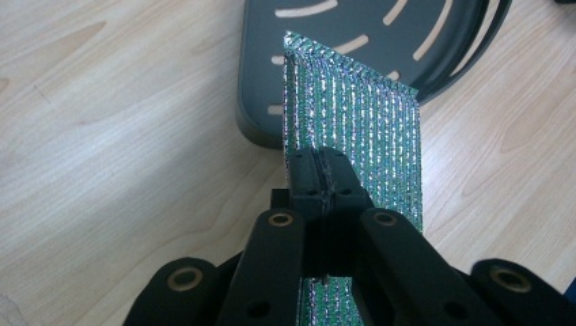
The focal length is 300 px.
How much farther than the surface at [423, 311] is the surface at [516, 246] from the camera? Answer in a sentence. My estimate is 202 mm.
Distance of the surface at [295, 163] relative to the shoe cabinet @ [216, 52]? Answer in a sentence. I can't tell, because I don't see any shoe cabinet.
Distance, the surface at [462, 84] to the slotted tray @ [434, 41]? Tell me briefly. 46 mm or so.
